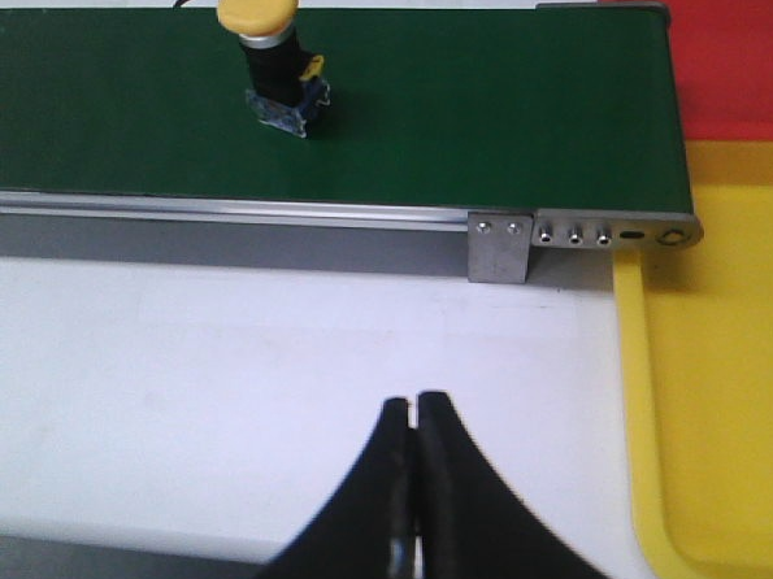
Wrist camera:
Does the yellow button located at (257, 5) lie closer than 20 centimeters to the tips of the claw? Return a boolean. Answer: false
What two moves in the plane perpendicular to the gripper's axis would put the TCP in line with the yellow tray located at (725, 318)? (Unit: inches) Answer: right 6.6 inches / down 3.1 inches
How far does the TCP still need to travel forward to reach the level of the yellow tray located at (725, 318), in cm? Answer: 22.5 centimeters
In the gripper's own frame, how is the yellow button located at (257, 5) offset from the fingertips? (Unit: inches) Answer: left 3.0 inches / up 3.2 inches / forward 8.9 inches
